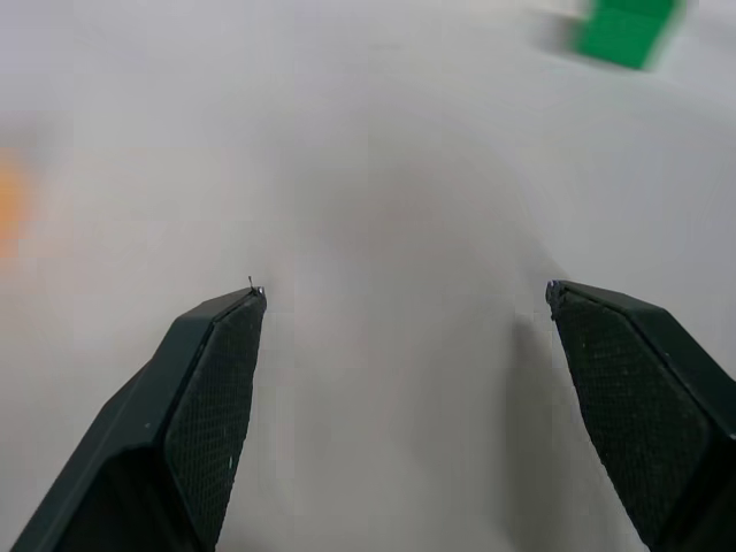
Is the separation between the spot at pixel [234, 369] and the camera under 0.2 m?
yes
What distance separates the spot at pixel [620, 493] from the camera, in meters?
0.072 m
